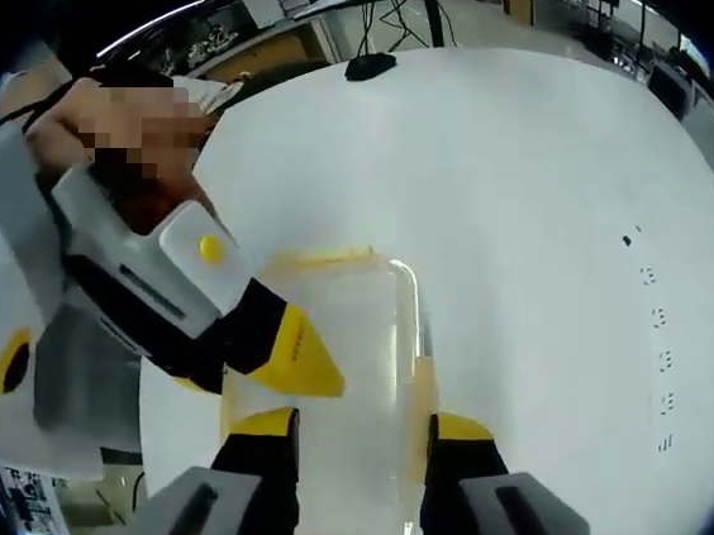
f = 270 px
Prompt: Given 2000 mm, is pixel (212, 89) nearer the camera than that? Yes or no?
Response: Yes

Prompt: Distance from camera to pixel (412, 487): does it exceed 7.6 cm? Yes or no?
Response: Yes

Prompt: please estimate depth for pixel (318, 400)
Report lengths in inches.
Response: Approximately 7.3 in.

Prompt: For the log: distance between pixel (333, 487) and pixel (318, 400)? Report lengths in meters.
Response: I get 0.075 m.

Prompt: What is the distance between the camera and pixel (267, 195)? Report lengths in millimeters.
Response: It's about 304 mm away.

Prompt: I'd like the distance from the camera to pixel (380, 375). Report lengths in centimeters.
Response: I'd say 18.3 cm.

